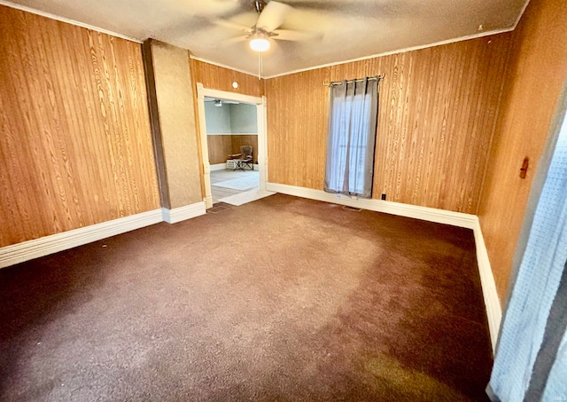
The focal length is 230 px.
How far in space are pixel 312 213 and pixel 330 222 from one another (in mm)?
470

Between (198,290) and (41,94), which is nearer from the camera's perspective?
(198,290)

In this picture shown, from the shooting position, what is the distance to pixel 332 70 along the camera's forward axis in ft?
13.2

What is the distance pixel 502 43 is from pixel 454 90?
60 cm

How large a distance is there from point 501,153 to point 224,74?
13.5ft

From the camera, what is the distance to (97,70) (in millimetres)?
2691

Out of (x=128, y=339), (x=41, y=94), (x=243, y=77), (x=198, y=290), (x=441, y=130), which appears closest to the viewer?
(x=128, y=339)

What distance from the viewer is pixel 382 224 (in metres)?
3.39

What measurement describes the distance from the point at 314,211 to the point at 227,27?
110 inches

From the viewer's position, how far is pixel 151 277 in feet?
6.93

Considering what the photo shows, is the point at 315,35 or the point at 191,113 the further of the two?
the point at 191,113

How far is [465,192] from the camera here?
3.17 metres

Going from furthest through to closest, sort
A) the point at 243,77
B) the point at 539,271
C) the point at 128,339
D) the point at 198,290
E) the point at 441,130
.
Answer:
the point at 243,77 → the point at 441,130 → the point at 198,290 → the point at 128,339 → the point at 539,271

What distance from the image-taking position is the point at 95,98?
2721 millimetres

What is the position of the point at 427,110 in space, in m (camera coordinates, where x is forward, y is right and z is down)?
(3.28, 2.05, -1.28)

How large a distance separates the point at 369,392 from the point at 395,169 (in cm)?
322

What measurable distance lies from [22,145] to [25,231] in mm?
885

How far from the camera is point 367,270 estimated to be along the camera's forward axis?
87.5 inches

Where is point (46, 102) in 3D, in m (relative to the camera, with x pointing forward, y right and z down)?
(2.42, -2.48, -1.03)

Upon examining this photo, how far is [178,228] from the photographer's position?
10.6 ft

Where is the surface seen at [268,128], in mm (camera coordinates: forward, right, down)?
(5090, -322, -1602)

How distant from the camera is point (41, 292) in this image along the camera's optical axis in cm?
190
